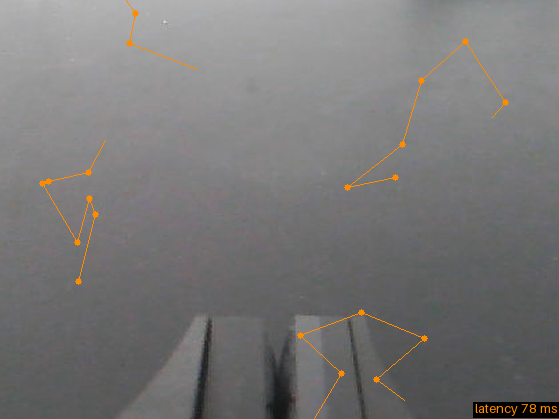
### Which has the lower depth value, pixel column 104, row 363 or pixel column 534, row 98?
pixel column 104, row 363

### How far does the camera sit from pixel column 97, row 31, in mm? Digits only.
643

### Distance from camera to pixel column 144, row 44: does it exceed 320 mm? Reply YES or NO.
YES

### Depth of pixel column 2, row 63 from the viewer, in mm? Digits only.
589

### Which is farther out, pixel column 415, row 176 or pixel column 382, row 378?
pixel column 415, row 176

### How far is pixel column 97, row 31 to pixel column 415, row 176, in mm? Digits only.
390

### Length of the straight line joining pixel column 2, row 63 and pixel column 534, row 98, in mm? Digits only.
444

